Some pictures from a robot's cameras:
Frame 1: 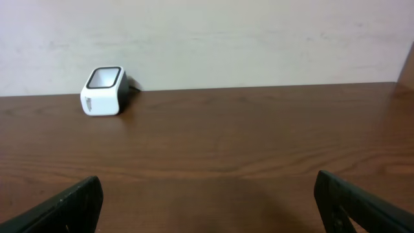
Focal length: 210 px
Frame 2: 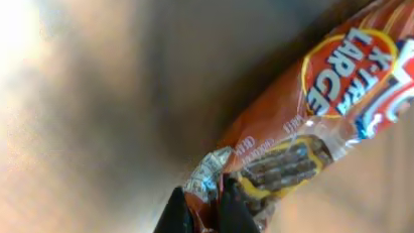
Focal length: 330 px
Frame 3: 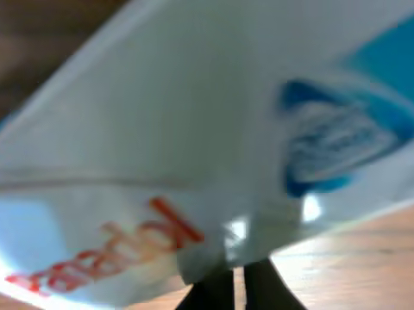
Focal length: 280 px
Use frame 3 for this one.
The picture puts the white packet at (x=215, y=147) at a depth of 0.064 m.
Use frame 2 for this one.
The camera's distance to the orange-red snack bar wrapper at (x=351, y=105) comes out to 0.091 m.
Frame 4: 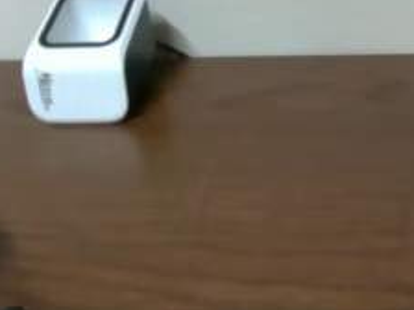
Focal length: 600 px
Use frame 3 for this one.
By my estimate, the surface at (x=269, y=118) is 0.059 m from the camera.
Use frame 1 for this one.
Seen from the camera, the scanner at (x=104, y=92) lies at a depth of 0.475 m.
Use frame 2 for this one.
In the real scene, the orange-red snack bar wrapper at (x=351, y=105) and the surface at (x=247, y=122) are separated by 0.029 m, point to point.
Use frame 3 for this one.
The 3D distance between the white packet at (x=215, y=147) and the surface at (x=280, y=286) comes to 0.034 m.
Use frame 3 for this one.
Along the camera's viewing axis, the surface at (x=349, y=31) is 0.048 m out.
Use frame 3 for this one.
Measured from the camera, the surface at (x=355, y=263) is 0.105 m away.
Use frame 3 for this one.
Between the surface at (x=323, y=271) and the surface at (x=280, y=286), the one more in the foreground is the surface at (x=280, y=286).
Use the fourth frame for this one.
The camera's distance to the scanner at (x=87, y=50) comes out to 0.514 m.
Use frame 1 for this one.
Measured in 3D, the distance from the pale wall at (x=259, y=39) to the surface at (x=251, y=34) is 0.025 m.
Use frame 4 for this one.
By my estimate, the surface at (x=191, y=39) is 0.631 m from the camera.
